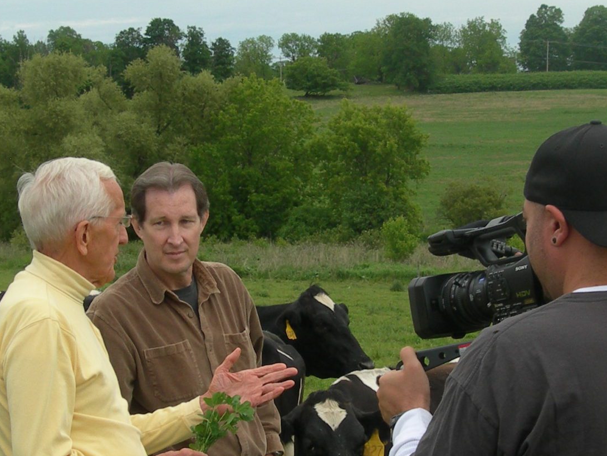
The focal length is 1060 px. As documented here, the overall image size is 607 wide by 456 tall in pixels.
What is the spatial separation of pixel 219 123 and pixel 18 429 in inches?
1555

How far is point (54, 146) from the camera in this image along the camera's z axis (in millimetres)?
39060

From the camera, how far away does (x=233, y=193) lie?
4215 centimetres

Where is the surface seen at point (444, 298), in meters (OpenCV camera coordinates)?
(0.38, 0.19, 2.87)

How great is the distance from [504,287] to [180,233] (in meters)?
1.67

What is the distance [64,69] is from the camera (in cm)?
3965

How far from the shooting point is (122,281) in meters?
4.16

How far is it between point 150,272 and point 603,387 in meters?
2.33

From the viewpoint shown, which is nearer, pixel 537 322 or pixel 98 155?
pixel 537 322

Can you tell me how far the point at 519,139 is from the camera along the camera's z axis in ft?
228

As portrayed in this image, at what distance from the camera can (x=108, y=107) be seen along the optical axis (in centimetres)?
4183

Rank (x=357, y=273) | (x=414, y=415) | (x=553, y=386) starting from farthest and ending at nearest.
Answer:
(x=357, y=273)
(x=414, y=415)
(x=553, y=386)

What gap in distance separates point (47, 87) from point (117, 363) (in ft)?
121

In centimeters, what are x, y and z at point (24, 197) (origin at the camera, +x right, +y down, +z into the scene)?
(-87, -10, 336)

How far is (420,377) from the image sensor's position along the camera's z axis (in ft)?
8.21

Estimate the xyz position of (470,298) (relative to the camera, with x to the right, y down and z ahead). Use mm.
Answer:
(441, 186, 2778)

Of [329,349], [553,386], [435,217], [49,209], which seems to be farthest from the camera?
[435,217]

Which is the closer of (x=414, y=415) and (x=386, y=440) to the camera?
(x=414, y=415)

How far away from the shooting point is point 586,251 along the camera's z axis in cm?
228

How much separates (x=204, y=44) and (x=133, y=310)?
6965cm

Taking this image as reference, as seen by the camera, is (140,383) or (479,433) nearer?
(479,433)

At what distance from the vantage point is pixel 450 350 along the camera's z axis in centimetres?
277

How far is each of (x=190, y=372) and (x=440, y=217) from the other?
4139 cm
